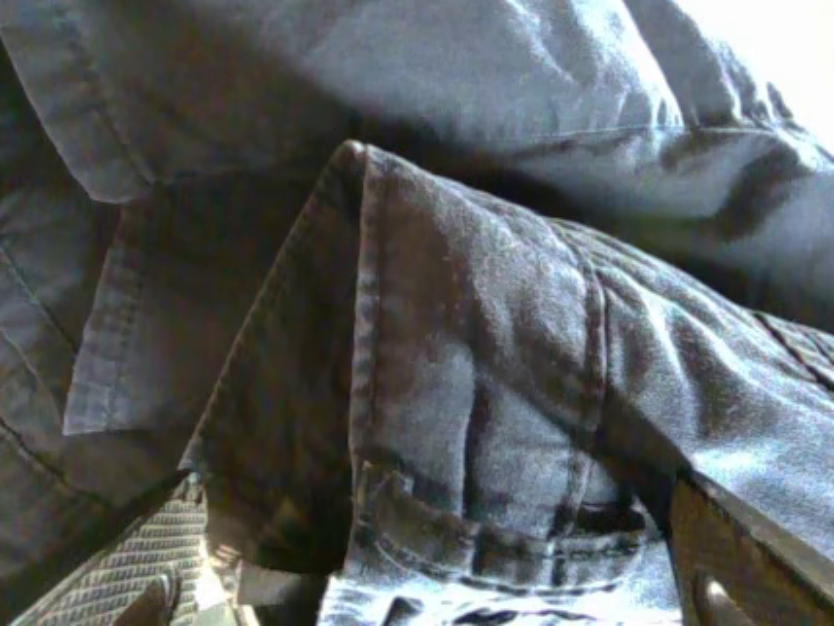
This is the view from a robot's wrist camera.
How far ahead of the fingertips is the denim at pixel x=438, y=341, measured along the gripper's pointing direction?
Looks like 1.8 centimetres.

